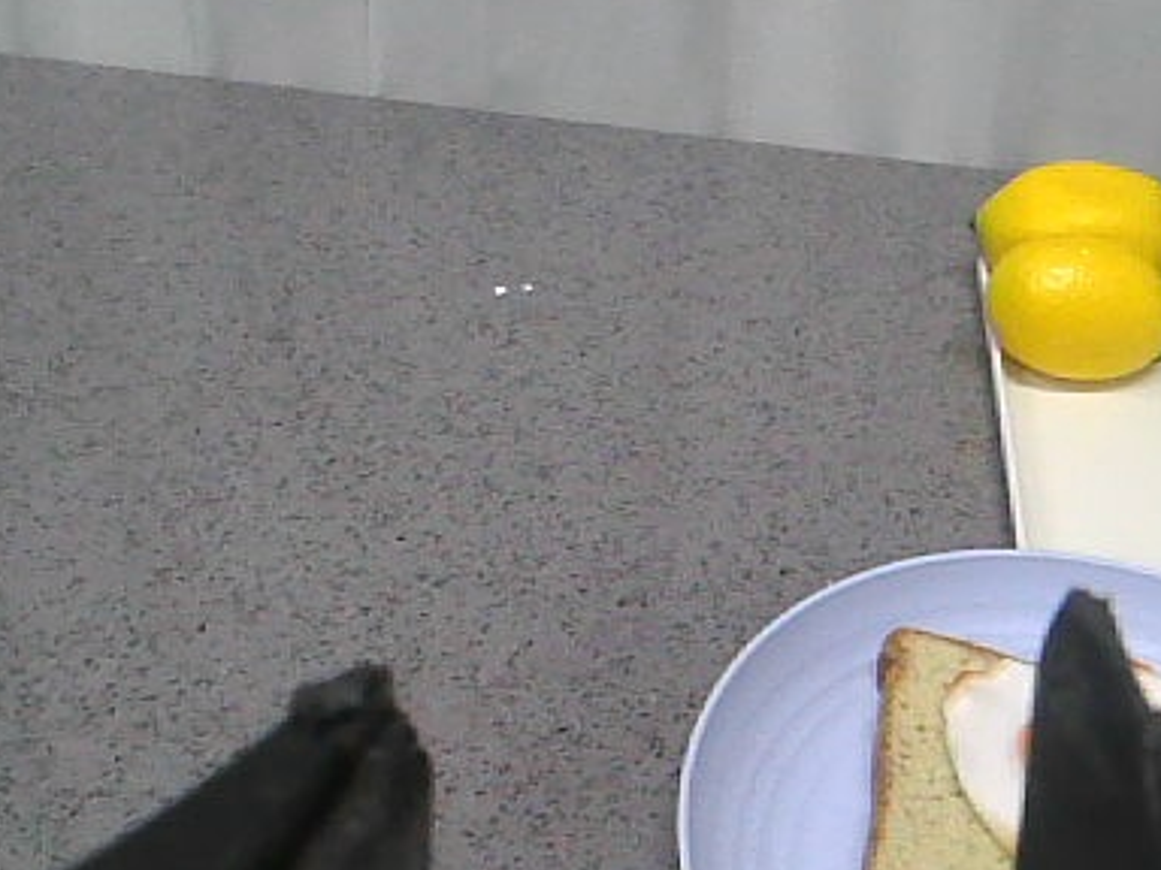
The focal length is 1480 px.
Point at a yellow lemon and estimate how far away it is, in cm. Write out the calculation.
Position in the image: (1080, 309)
Edges: (1083, 237), (1083, 379)
Size in pixels = 379 - 237 = 142 px
Physical size ≈ 5.6 cm
Distance = focal length · physical size / size in pixels = 1480 · 5.6 / 142 = 58.4 cm
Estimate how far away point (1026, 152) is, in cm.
78.3
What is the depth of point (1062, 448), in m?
0.570
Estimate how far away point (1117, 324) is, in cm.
58.0
